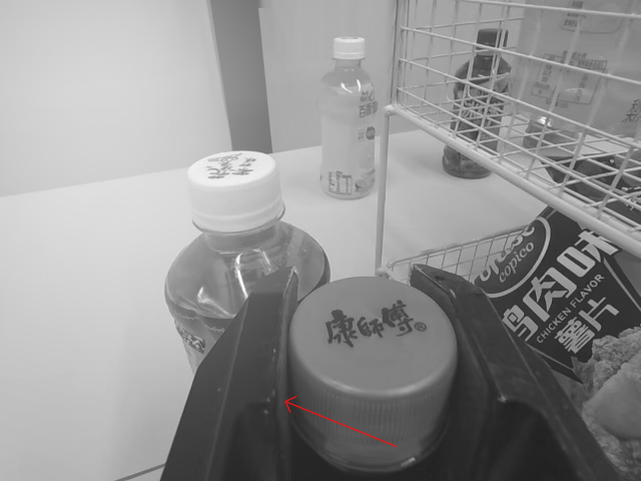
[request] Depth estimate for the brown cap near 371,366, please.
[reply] 2.4 inches
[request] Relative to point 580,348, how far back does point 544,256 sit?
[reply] 1.0 inches
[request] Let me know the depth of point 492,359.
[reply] 2.4 inches
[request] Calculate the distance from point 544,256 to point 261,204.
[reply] 5.7 inches
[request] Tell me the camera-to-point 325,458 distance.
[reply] 2.6 inches
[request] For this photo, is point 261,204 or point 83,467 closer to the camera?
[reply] Point 261,204
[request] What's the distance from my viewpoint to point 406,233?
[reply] 14.8 inches
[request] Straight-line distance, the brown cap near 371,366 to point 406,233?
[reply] 12.8 inches
